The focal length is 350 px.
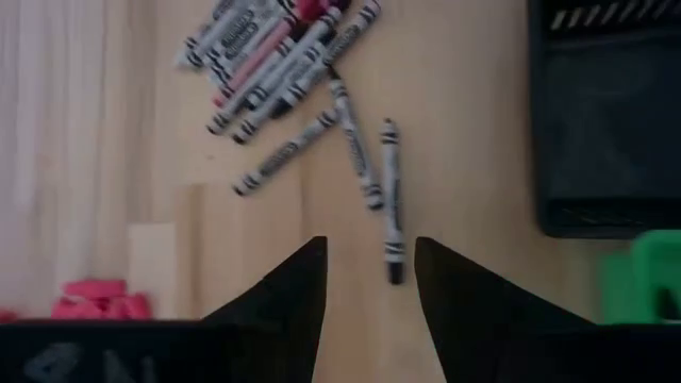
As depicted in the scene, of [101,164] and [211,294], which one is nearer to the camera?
[211,294]

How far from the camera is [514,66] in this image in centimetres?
18.1

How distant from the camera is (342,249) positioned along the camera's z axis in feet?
0.654

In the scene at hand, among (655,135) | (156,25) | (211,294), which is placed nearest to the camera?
(655,135)

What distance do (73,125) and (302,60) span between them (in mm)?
192

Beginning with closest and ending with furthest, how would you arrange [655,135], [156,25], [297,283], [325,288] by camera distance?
[297,283]
[325,288]
[655,135]
[156,25]

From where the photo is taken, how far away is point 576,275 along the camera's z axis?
0.167 metres

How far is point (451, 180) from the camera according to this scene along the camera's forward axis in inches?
7.32

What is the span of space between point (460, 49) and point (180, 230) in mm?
206

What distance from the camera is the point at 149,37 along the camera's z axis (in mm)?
248

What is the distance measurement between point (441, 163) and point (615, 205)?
84 millimetres

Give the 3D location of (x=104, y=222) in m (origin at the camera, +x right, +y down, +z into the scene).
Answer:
(-0.172, 0.020, 0.247)

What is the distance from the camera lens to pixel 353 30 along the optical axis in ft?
0.665

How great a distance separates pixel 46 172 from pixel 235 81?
0.178 metres

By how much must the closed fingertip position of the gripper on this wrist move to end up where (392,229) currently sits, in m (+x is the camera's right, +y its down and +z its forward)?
(0.017, 0.000, 0.080)

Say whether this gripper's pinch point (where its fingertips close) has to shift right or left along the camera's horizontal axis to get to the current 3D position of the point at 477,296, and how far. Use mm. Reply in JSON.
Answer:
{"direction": "right", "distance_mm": 17}

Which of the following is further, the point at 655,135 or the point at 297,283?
the point at 655,135

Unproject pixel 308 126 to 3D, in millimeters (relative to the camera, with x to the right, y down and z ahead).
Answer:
(-21, -42, 210)

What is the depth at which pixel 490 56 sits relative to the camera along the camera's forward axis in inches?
7.29

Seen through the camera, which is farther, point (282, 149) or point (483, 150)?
point (282, 149)

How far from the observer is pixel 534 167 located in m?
0.173

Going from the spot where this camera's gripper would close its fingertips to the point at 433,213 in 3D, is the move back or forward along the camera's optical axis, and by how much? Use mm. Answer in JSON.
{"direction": "forward", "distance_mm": 78}

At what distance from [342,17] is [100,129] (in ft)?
0.640

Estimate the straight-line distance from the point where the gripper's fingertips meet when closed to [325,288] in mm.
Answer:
22

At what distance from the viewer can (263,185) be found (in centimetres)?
21.6

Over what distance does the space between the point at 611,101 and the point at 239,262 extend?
0.221m

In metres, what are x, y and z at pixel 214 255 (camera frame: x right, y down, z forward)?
(-0.082, 0.039, 0.221)
